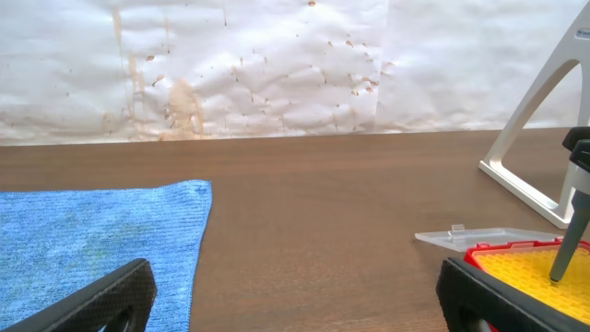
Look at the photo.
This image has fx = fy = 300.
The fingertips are 17.4 cm off the table.
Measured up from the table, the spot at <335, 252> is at 0.0 cm.
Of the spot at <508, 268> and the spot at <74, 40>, the spot at <74, 40> is higher.
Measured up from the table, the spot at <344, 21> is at 21.8 cm.
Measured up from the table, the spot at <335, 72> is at 12.7 cm.
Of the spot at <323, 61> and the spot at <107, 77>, the spot at <323, 61> is higher.
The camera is 25.3 cm above the table.
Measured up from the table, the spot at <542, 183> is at 0.0 cm.
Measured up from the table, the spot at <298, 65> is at 14.1 cm.
